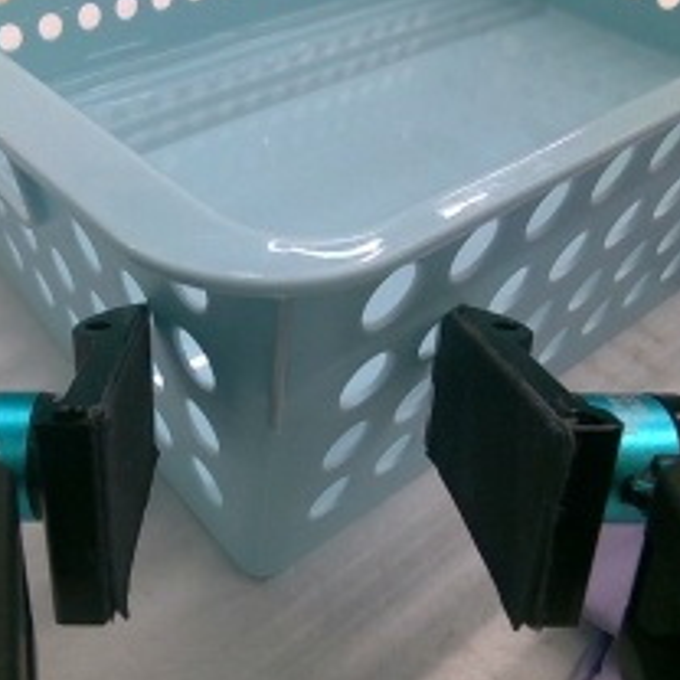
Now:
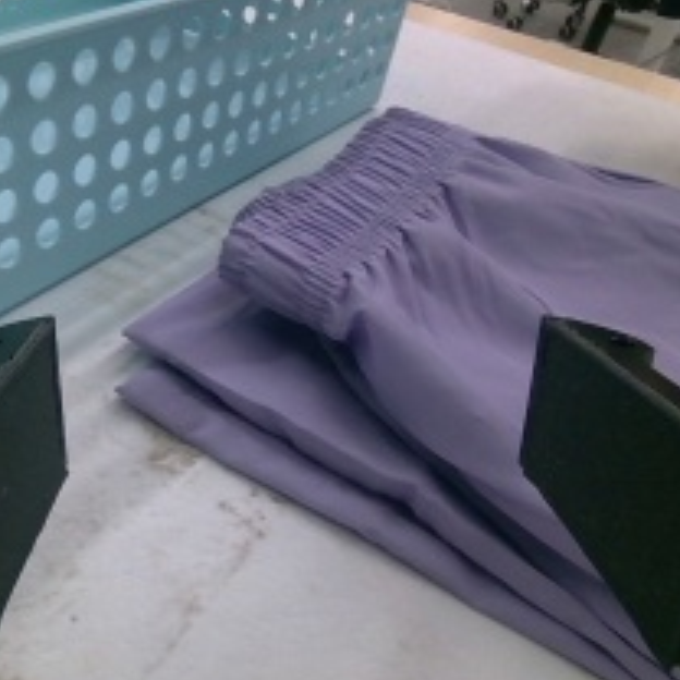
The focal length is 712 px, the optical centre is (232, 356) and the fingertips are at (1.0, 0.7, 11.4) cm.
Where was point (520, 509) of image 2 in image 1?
out of view
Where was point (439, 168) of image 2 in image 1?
out of view
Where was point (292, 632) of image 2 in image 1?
out of view
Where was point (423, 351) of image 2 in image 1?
out of view
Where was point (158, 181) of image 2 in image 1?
[604, 313]
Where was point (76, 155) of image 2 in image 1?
[536, 304]
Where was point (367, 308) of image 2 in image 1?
out of view
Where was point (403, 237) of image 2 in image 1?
out of view
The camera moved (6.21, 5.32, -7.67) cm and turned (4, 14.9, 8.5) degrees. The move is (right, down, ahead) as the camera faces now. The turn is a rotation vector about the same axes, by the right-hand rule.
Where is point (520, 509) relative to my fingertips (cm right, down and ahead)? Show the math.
Match in image 1: out of view, so can't triangulate
Depth by eye ≈ 15.7 cm
Right of the camera = (x - centre x) * depth / focal length = (520 - 232) * 15.7 / 712 = 6.4 cm
Down from the camera = (y - centre y) * depth / focal length = (509 - 356) * 15.7 / 712 = 3.4 cm
Offset = (right, down, depth) - fingertips = (6.4, 3.4, 15.7) - (1.0, 0.7, 11.4) = (5.4, 2.7, 4.3) cm
Is that point where the fingertips would close? no
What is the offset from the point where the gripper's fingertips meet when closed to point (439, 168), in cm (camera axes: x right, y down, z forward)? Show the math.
Match in image 1: out of view, so can't triangulate
Depth by eye ≈ 24.6 cm
Right of the camera = (x - centre x) * depth / focal length = (439 - 232) * 24.6 / 712 = 7.2 cm
Down from the camera = (y - centre y) * depth / focal length = (168 - 356) * 24.6 / 712 = -6.5 cm
Offset = (right, down, depth) - fingertips = (7.2, -6.5, 24.6) - (1.0, 0.7, 11.4) = (6.2, -7.2, 13.2) cm
Is that point where the fingertips would close? no
